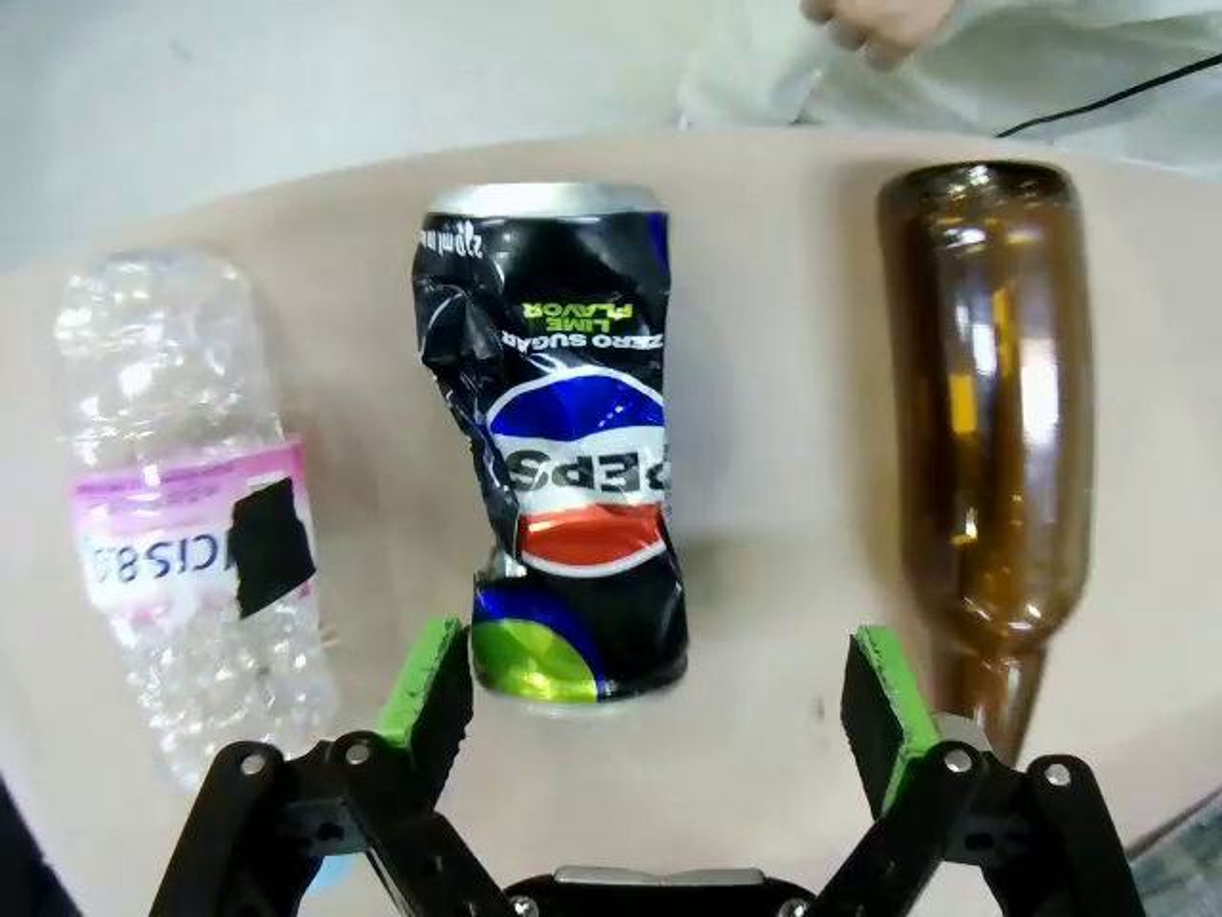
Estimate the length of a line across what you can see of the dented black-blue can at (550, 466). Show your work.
Actual size ≈ 10.2 cm
Endpoints: (536, 183), (562, 706)
Size in the image = √((562 − 536)² + (706 − 183)²) = 524 px
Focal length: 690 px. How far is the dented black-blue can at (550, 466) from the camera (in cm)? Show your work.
Distance from the camera = focal length × actual size ÷ size in the image = 690 × 10.2 ÷ 524 = 13.4 cm
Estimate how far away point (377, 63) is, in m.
0.835
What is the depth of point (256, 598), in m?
0.140
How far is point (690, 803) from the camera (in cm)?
20.0
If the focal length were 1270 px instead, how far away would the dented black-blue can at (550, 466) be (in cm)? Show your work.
Distance from the camera = focal length × actual size ÷ size in the image = 1270 × 10.2 ÷ 524 = 24.7 cm
